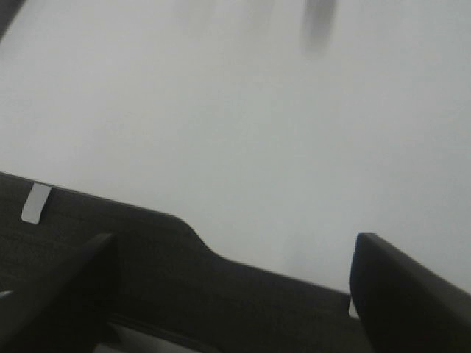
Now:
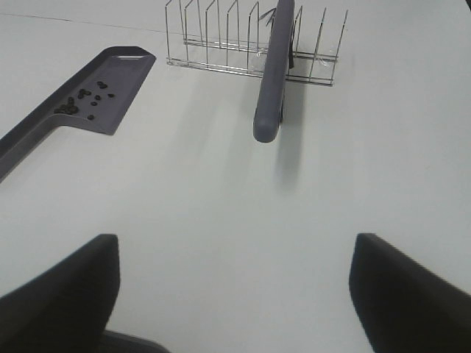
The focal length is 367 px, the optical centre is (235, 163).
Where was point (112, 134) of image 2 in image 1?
out of view
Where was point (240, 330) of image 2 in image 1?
[259, 208]
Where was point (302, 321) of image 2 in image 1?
[324, 201]
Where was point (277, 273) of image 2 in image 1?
[300, 151]
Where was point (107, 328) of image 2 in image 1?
[127, 204]
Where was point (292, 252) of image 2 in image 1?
[320, 128]
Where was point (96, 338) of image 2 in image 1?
on the gripper
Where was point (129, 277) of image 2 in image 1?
[145, 155]
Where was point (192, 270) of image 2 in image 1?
[209, 147]
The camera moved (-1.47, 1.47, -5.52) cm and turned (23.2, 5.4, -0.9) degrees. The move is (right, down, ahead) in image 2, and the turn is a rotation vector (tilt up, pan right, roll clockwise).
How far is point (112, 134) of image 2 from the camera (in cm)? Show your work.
Match in image 1: out of view, so can't triangulate
Estimated depth ≈ 54.4 cm
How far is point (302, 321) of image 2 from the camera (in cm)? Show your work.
Match in image 1: (324, 201)
Lens distortion: small
With the camera's turn undone = (324, 201) rotated by (-23.2, -5.4, 0.9) degrees = (295, 366)
Disparity in y = 366 - 321 = 45 px
Pixels from centre = 366 - 163 = 203 px
Depth = (focal length × move down - pixels from centre × move ahead) / disparity = (367 × 1.47 - 203 × (-5.52)) / 45 = (539.49 - (-1120.56)) / 45 = 1660.05 / 45 = 36.9 cm
